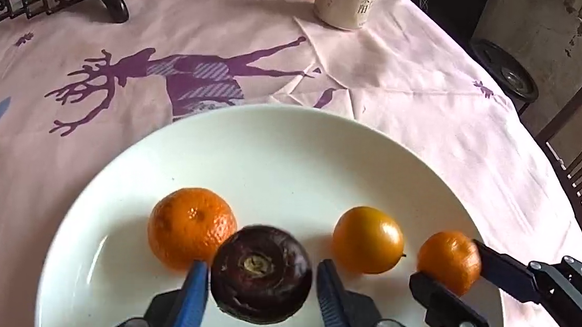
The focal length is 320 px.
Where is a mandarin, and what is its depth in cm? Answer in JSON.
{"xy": [191, 227], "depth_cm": 14.6}
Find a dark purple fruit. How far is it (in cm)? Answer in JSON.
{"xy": [261, 281], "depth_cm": 11.1}
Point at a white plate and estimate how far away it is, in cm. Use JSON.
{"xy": [272, 145], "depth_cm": 20.0}
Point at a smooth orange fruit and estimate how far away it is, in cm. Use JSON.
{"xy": [367, 240], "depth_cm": 15.8}
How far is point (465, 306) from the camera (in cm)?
11.7
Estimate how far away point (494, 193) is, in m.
0.227
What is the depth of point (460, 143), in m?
0.251
